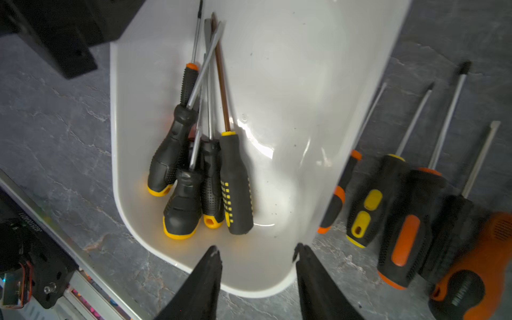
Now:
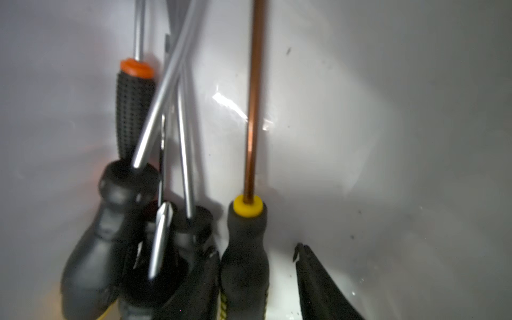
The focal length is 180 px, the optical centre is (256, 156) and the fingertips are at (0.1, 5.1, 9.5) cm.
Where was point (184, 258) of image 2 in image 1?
[207, 162]
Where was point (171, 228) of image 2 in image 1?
[201, 142]
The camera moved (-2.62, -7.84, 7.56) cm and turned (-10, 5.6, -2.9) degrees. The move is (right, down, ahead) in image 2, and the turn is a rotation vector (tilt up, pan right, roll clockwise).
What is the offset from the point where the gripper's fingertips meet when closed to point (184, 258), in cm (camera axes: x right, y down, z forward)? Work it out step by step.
Match in image 1: (207, 162)
Lens distortion: small
Corrected for the turn = (207, 162) rotated by (10, -5.6, 2.9) degrees = (187, 127)
Disparity in y = 127 - 258 = -131 px
Pixels from centre = 127 - 156 = -29 px
Depth = (focal length * move down - pixels from centre * move ahead) / disparity = (180 * (-7.84) - (-29) * 7.56) / (-131) = (-1411.2 - (-219.24)) / (-131) = -1191.96 / (-131) = 9.1 cm
Right of the camera: about -3.6 cm
Down from the camera: about 4.8 cm
Offset = (right, down, depth) - fingertips = (-3.6, 4.8, 9.1) - (0.1, 5.1, 9.5) = (-3.7, -0.3, -0.4) cm
Would closing now pinch that exact spot? maybe
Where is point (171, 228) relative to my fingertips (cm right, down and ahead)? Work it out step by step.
Match in image 1: (201, 142)
Lens distortion: small
Corrected for the turn = (201, 142) rotated by (10, -5.6, 2.9) degrees = (181, 105)
Disparity in y = 105 - 228 = -123 px
Pixels from centre = 105 - 156 = -51 px
Depth = (focal length * move down - pixels from centre * move ahead) / disparity = (180 * (-7.84) - (-51) * 7.56) / (-123) = (-1411.2 - (-385.56)) / (-123) = -1025.64 / (-123) = 8.3 cm
Right of the camera: about -3.9 cm
Down from the camera: about 3.1 cm
Offset = (right, down, depth) - fingertips = (-3.9, 3.1, 8.3) - (0.1, 5.1, 9.5) = (-4.0, -2.0, -1.2) cm
Would closing now pinch that exact spot? no
